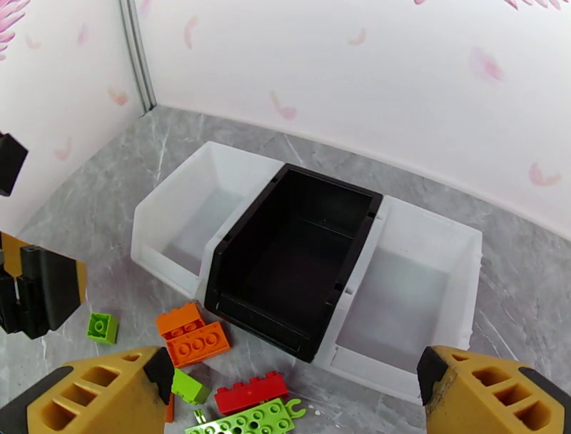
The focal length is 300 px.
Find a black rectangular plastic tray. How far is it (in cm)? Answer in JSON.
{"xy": [284, 263], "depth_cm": 34.9}
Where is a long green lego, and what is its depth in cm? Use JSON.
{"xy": [272, 416], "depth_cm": 20.9}
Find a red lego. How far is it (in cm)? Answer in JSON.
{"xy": [240, 398], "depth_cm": 22.1}
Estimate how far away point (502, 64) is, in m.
0.290
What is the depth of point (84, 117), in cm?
54.1
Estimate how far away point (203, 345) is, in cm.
27.4
